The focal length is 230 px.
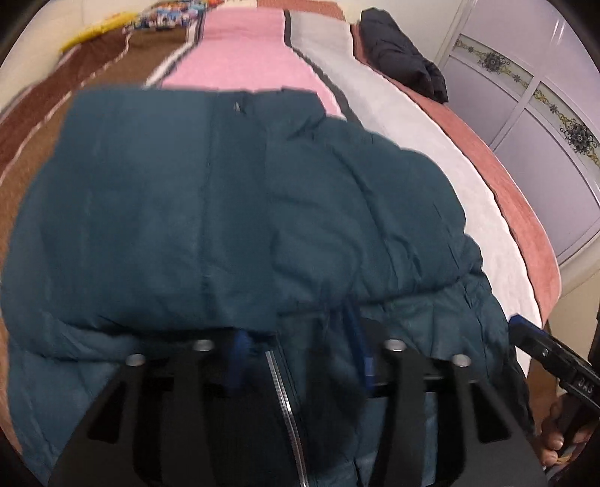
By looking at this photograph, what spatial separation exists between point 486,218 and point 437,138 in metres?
0.205

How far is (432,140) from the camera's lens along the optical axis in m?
0.359

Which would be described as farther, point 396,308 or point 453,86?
point 453,86

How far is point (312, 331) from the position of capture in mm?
121

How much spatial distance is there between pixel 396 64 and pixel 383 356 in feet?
3.018

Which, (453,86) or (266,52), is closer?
(266,52)

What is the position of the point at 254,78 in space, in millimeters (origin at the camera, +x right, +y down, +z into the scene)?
(-73, -307, 327)

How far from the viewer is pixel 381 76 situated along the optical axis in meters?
0.589

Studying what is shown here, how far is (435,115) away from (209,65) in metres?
0.587

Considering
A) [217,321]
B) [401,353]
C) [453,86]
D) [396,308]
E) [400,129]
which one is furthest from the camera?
[453,86]

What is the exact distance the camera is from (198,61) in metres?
0.361

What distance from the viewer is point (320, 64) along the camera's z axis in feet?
1.553

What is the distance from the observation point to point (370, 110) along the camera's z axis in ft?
1.135

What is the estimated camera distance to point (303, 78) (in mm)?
370

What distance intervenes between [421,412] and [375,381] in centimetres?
2.0

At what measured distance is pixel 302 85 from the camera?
342mm

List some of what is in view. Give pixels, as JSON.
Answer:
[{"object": "black garment", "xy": [405, 56]}, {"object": "teal quilted jacket", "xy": [157, 209]}]

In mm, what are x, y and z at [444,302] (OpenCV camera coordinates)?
(123, 44, 157)
